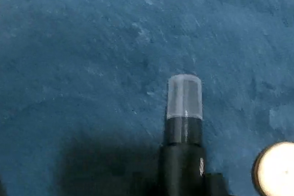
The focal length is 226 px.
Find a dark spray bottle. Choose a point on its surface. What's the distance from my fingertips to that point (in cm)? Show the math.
Where the fingertips would meet: at (180, 182), depth ≈ 13.1 cm
Dark spray bottle: at (181, 171), depth ≈ 10.8 cm
Ahead = object depth - fingertip depth = 10.8 - 13.1 = -2.3 cm
Right of the fingertips ≈ 0.1 cm
Down from the fingertips ≈ -1.2 cm
Total distance = √(ahead² + right² + down²) = √((-2.3)² + 0.1² + (-1.2)²) = 2.6 cm
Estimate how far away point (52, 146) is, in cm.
12.2
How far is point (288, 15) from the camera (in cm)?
19.4
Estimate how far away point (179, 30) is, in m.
0.163
